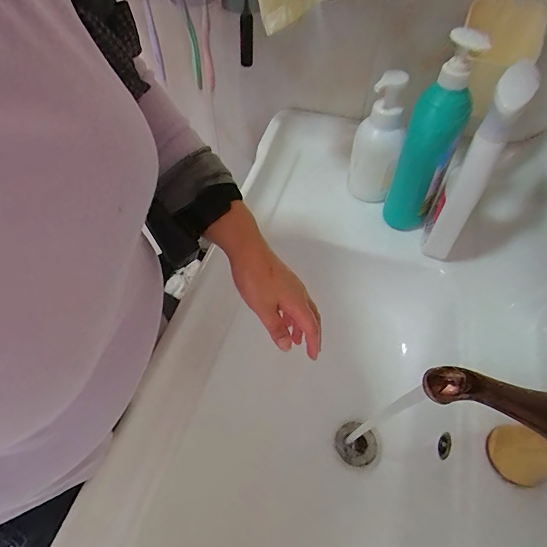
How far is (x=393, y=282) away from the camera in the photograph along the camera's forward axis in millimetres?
587

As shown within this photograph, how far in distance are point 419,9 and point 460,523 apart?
0.675 meters

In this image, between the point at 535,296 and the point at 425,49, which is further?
the point at 425,49

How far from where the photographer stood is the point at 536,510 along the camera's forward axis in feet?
1.211

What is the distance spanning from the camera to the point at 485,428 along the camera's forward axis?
427mm

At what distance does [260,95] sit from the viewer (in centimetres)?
74.1

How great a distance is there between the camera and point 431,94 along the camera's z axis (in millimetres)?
502

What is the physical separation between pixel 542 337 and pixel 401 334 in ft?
0.578

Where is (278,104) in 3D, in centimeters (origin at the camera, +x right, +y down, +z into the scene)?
(1.0, -32.6, 74.0)

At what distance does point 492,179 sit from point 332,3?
1.179ft

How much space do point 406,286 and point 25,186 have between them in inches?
20.25

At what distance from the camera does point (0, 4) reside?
0.160 metres

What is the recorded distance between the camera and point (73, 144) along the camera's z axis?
0.617 feet

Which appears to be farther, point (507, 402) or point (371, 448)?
point (371, 448)

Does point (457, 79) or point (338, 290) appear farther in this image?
point (338, 290)

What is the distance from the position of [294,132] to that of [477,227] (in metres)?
0.377

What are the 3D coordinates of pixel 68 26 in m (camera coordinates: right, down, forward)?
(-0.105, -0.126, 0.195)

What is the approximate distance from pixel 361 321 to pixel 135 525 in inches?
15.98

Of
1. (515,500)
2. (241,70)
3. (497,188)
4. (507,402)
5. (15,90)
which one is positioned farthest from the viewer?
(241,70)

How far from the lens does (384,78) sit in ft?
1.671

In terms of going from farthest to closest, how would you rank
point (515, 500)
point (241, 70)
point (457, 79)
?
1. point (241, 70)
2. point (457, 79)
3. point (515, 500)

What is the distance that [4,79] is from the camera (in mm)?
160

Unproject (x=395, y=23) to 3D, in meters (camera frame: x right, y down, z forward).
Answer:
(0.191, -0.390, 0.598)
